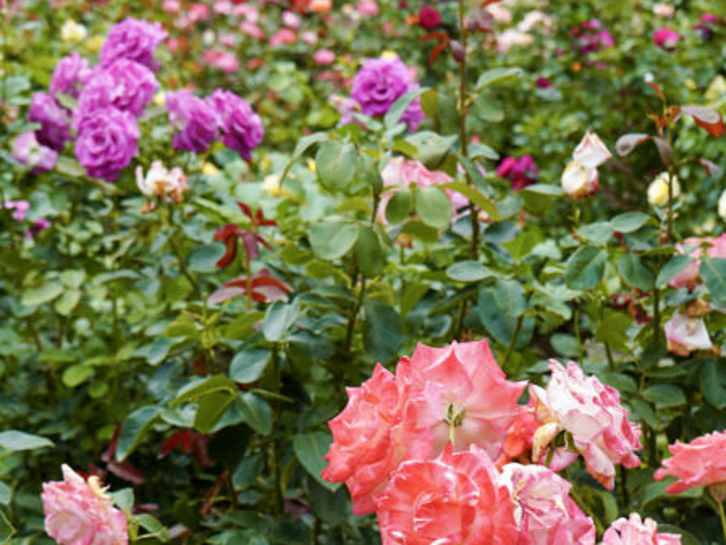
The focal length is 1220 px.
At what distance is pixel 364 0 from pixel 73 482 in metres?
5.14

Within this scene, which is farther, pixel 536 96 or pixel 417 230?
pixel 536 96

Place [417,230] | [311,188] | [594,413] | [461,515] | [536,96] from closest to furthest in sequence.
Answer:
[461,515]
[594,413]
[417,230]
[311,188]
[536,96]

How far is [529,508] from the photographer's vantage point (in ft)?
2.79

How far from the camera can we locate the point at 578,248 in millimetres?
1739

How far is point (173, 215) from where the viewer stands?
2.21 m

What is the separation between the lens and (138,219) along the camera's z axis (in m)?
2.12

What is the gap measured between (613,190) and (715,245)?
2.70m

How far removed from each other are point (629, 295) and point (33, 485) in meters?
1.08

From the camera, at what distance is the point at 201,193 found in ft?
7.07

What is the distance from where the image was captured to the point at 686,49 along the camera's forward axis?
4.50 metres

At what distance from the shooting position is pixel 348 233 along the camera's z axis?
1.43m

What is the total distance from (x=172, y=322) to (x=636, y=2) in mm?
3908

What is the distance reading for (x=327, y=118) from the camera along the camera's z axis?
8.56ft

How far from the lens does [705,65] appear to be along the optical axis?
4406mm

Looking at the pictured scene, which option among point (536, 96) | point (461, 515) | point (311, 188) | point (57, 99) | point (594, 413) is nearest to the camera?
point (461, 515)

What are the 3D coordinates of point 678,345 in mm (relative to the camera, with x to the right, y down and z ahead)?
(402, 93, 1558)

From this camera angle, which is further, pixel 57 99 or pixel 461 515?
pixel 57 99

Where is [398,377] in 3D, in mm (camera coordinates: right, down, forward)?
(28, 83, 957)

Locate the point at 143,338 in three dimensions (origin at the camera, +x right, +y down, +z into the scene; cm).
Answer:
(-39, 12, 218)

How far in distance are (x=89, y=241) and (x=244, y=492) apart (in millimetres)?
805

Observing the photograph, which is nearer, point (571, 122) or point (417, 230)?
point (417, 230)

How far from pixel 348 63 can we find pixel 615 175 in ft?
3.85
